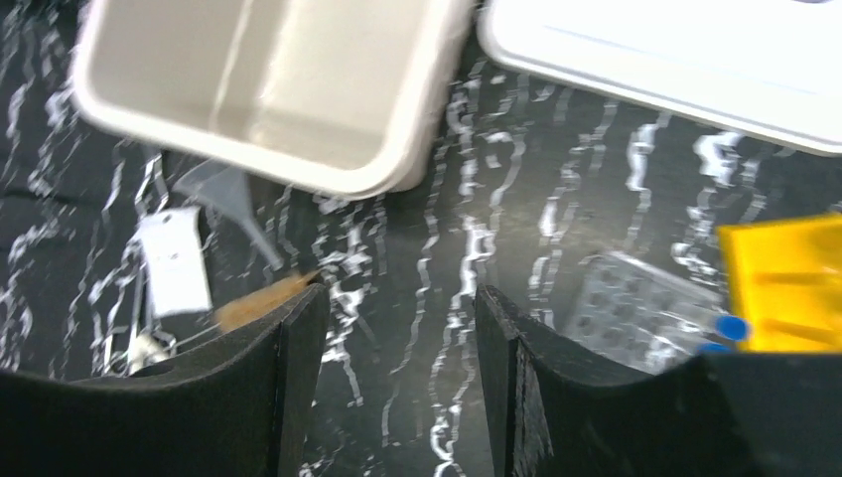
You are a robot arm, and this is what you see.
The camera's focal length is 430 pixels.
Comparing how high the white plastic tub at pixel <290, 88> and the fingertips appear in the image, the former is higher.
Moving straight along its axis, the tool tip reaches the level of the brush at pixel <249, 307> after 10.9 centimeters.
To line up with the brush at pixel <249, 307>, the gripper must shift left.
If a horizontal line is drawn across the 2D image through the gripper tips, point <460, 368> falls below it.
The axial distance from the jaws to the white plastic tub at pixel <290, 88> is 27.0 centimeters.
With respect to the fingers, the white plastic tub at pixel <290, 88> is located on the left.
